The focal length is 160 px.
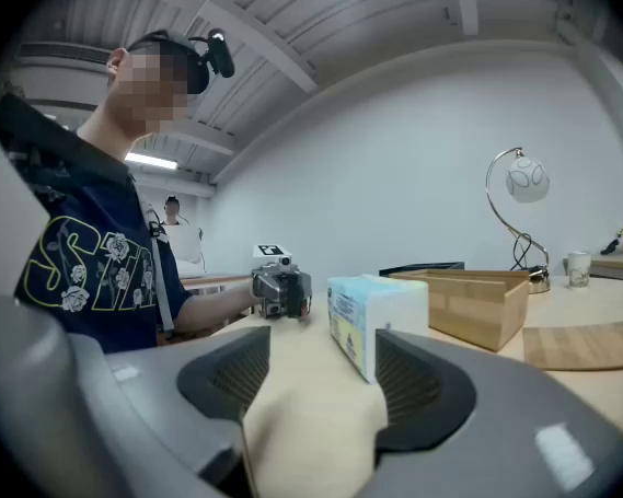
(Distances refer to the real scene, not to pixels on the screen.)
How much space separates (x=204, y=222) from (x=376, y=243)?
10.807ft

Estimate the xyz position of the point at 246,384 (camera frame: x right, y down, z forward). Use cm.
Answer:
(-3.5, 7.1, 6.9)

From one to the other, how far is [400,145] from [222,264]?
9.494ft

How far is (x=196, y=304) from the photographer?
35.3 cm

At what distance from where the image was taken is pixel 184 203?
289.9cm

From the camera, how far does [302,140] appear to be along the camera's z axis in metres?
1.679

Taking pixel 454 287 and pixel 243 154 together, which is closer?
pixel 454 287

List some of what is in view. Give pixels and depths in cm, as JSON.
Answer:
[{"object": "pack", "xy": [369, 309], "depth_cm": 13.4}]

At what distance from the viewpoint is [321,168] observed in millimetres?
1518

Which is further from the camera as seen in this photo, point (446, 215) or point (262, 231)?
point (262, 231)

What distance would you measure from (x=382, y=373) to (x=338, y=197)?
143.9 cm

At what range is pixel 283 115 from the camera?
1815 mm

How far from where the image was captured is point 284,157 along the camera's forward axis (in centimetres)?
184.0

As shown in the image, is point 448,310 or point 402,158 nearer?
point 448,310

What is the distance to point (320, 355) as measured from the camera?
19.8 centimetres

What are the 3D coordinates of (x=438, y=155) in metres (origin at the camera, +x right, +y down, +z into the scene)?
(0.906, -0.683, 0.918)

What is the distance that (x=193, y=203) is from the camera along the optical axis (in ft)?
9.931

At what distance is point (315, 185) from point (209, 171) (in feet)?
9.366
